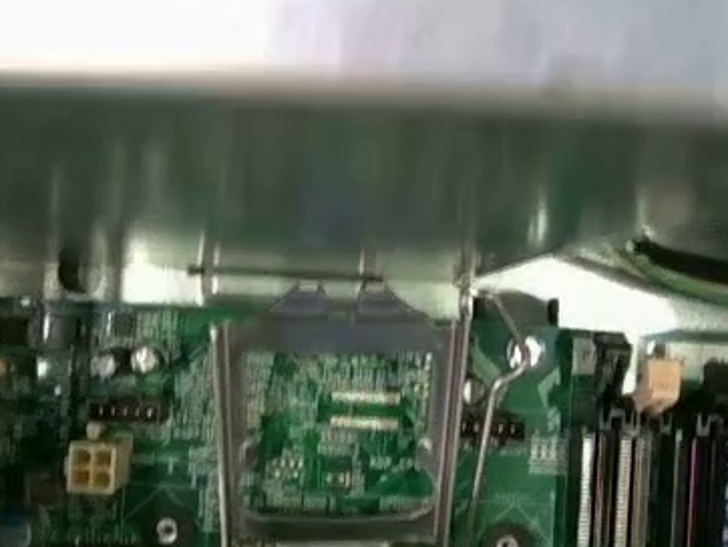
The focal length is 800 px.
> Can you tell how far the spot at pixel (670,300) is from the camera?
Estimated at 0.186m.
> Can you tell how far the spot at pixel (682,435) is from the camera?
Looks like 0.171m.
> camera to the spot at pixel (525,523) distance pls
Maybe 0.175m.
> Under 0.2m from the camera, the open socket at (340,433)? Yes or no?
yes
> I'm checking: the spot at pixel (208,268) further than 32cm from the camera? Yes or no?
no
